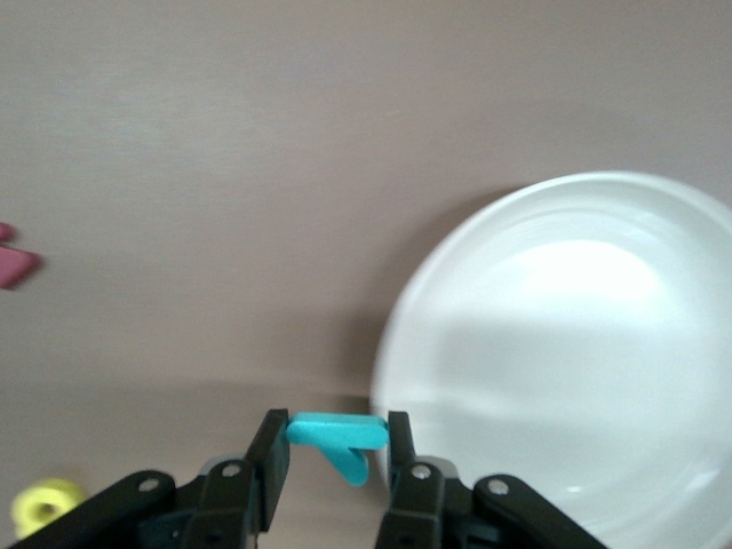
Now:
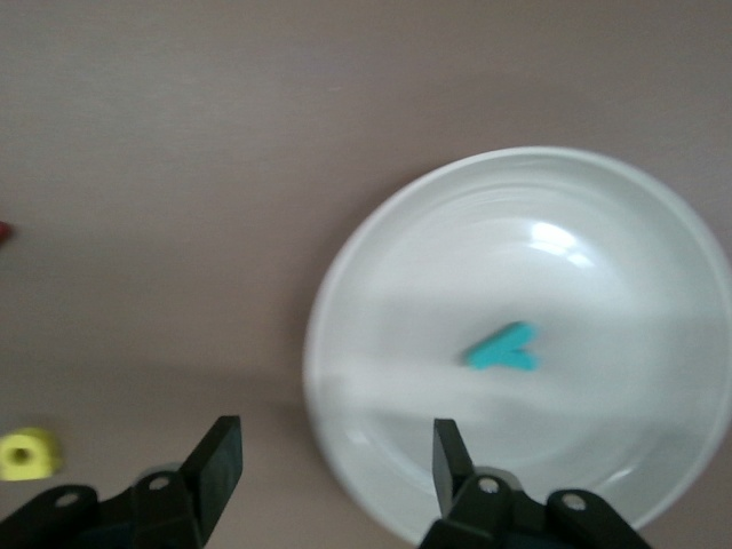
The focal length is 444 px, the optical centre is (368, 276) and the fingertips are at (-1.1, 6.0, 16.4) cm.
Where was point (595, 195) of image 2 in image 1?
[654, 219]
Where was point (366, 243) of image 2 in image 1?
[441, 265]
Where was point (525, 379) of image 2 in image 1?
[581, 402]
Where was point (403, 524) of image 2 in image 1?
out of view
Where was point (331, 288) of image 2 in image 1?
[405, 309]
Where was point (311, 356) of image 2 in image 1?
[383, 381]
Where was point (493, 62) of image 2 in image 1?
[550, 87]
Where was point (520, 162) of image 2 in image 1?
[584, 188]
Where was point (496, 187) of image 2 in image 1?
[559, 211]
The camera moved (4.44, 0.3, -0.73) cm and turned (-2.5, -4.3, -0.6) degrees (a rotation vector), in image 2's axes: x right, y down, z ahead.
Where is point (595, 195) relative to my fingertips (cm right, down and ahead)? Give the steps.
In image 1: (654, 219)
Lens distortion: small
Corrected for the turn = (654, 219) rotated by (2.5, 4.3, 0.6) degrees = (707, 199)
Disparity in x = 707 − 595 = 112 px
Pixels from centre = 707 − 368 = 339 px
Depth = (focal length × move right − pixels from centre × move ahead) ÷ disparity = (444 × 4.44 − 339 × (-0.73)) ÷ 112 = (1971.36 − (-247.47)) ÷ 112 = 2218.83 ÷ 112 = 19.8 cm
Right of the camera = (x − centre x) × depth ÷ focal length = (595 − 368) × 19.8 ÷ 444 = 10.1 cm
Down from the camera = (y − centre y) × depth ÷ focal length = (195 − 276) × 19.8 ÷ 444 = -3.6 cm
Offset = (right, down, depth) − fingertips = (10.1, -3.6, 19.8) − (-1.1, 6.0, 16.4) = (11.2, -9.6, 3.4) cm
Is that point where the fingertips would close? no
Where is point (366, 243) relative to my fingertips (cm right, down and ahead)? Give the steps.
In image 1: (441, 265)
Lens distortion: small
Corrected for the turn = (441, 265) rotated by (2.5, 4.3, 0.6) degrees = (476, 246)
Disparity in x = 476 − 366 = 110 px
Pixels from centre = 476 − 368 = 108 px
Depth = (focal length × move right − pixels from centre × move ahead) ÷ disparity = (444 × 4.44 − 108 × (-0.73)) ÷ 110 = (1971.36 − (-78.84)) ÷ 110 = 2050.2 ÷ 110 = 18.6 cm
Right of the camera = (x − centre x) × depth ÷ focal length = (366 − 368) × 18.6 ÷ 444 = -0.1 cm
Down from the camera = (y − centre y) × depth ÷ focal length = (243 − 276) × 18.6 ÷ 444 = -1.4 cm
Offset = (right, down, depth) − fingertips = (-0.1, -1.4, 18.6) − (-1.1, 6.0, 16.4) = (1.0, -7.4, 2.2) cm
Is that point where the fingertips would close? no
